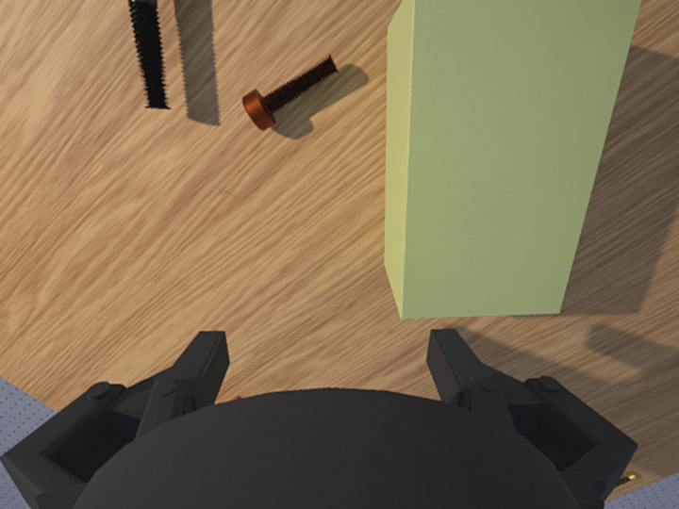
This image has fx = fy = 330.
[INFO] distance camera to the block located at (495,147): 4.0 in.
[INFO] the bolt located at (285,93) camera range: 5.2 in.
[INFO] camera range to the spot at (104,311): 7.3 in.
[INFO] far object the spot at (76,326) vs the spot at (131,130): The spot at (76,326).
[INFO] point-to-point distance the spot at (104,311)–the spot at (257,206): 4.4 in.
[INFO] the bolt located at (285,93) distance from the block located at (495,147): 3.3 in.
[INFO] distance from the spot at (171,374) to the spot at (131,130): 4.7 in.
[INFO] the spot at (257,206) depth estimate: 6.3 in.
